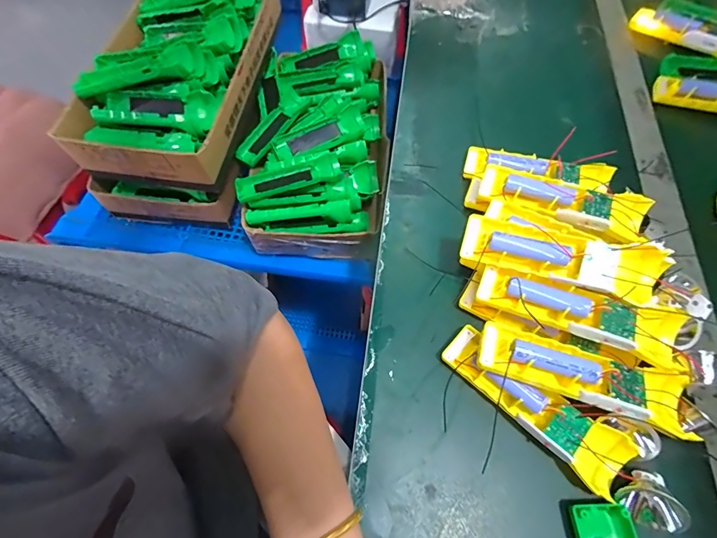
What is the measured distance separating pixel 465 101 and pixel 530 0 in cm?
26.0

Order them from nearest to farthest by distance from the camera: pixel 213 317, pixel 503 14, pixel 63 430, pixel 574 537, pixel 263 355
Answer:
pixel 63 430 → pixel 213 317 → pixel 263 355 → pixel 574 537 → pixel 503 14

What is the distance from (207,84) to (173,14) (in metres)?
0.175

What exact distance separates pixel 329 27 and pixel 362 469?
3.080 ft

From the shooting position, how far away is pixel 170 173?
1.724 feet

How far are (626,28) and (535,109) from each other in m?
0.255

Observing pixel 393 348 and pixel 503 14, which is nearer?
pixel 393 348

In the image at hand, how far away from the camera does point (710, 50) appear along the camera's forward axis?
0.535m

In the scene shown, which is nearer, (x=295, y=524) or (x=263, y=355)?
(x=295, y=524)

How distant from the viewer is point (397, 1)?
0.901 meters

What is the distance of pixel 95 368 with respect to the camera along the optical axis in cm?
14.3

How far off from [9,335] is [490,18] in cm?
71.9

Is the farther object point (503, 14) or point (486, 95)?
point (503, 14)

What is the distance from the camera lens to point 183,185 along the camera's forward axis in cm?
55.3

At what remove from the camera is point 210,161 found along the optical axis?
0.515 m

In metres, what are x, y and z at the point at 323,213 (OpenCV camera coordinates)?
(-0.053, -0.084, 0.561)

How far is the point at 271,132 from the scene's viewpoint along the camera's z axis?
0.633 meters

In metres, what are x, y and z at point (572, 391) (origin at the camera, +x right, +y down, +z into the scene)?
(0.169, 0.097, 0.294)

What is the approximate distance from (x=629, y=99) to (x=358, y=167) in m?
0.388

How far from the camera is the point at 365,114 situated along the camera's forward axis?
26.62 inches

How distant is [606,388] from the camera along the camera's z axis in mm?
296

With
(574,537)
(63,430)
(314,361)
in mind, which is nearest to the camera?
(63,430)

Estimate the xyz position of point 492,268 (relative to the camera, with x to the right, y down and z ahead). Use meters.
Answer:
(0.127, -0.001, 0.353)
